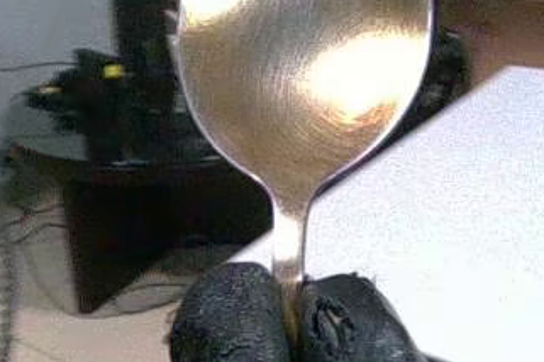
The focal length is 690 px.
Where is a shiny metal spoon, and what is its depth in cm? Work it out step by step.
Position in the image: (304, 29)
Edge pixels: (183, 85), (417, 85)
Size in the image = 417 − 183 = 234 px
True size ≈ 3.8 cm
Distance from the camera = focal length × true size ÷ size in the image = 690 × 3.8 ÷ 234 = 11.2 cm
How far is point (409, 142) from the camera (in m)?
0.657
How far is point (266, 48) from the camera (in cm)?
11.3
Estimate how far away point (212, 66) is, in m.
0.114
